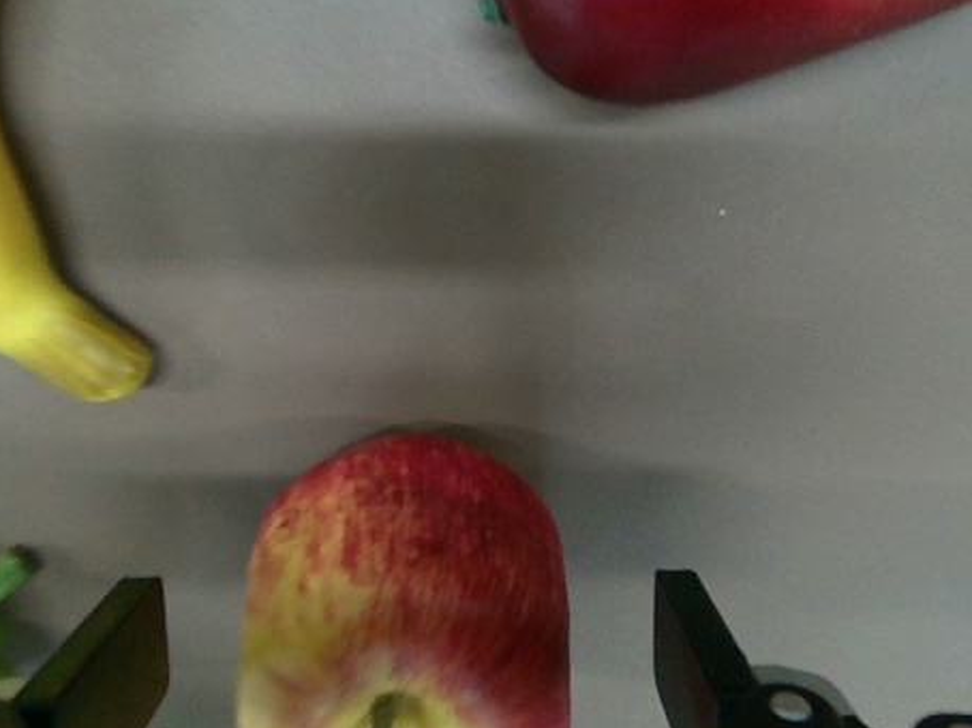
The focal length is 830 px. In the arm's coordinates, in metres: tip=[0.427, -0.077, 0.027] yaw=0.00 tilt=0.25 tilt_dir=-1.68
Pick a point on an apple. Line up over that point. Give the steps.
Apple: at (403, 634)
Where the gripper would land: (414, 592)
Gap right in the picture ≈ 0.001 m
Gap up in the picture ≈ 0.009 m (as if seen from straight overhead; perspective puts the point's pixel below the landing spot)
Picture right, in the arm's axes = (cos(yaw), sin(yaw)) = (cos(0.00), sin(0.00)) = (1.000, 0.000)
Picture up, in the arm's axes = (-sin(yaw), cos(yaw)) = (0.000, 1.000)
Move = gap right × picture right + gap up × picture up = 0.001 × (1.000, 0.000) + 0.009 × (0.000, 1.000) = (0.001, 0.009) m
Goal = tip + move = (0.427, -0.077) + (0.001, 0.009) = (0.428, -0.068) m
Length of the move = √(0.001² + 0.009²) = 0.009 m
Already lined up (within 0.02 m)? 0.009 < 0.02, so yes
